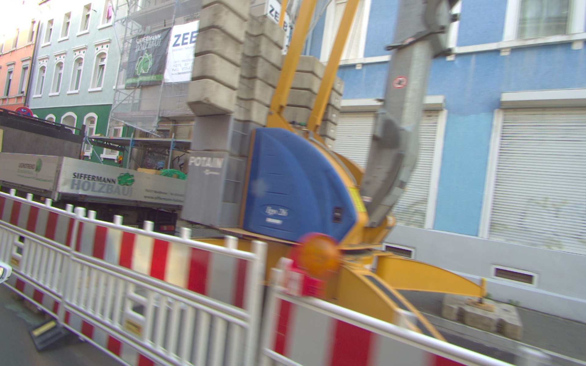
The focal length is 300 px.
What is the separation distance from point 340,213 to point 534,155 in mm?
5061

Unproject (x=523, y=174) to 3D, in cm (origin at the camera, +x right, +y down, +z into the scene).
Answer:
(452, -32, 595)

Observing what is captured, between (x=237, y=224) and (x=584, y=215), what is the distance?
617 cm

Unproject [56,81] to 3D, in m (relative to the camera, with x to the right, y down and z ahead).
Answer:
(-13.99, -6.17, 17.67)

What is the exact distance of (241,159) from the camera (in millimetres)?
4044

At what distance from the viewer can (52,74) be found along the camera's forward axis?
17.9 m

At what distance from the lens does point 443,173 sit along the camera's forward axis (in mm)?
6707

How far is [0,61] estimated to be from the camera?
23051mm

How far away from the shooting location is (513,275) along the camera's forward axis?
5918mm

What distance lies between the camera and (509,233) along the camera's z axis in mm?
5992

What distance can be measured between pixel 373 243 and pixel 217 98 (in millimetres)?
2729

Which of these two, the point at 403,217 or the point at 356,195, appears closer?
the point at 356,195

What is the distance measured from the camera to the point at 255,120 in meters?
4.11

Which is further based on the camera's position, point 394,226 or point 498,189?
point 498,189

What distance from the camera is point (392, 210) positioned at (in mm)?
3950

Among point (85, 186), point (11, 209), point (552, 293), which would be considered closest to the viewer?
point (11, 209)

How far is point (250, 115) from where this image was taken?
4059 millimetres

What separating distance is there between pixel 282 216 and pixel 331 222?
0.58 meters

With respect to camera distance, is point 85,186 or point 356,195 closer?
point 356,195

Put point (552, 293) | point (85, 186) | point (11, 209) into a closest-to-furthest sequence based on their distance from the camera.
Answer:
point (11, 209) < point (85, 186) < point (552, 293)

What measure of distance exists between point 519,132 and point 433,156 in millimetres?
1629

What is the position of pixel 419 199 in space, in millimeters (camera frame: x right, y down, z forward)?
(2858, 182, 6892)

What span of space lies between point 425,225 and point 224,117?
16.7 ft
